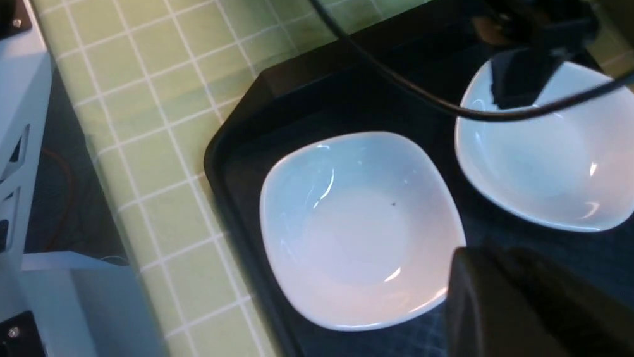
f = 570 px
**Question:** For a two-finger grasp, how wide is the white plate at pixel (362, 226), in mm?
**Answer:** 118 mm.

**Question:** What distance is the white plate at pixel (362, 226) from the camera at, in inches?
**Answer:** 14.5 in.

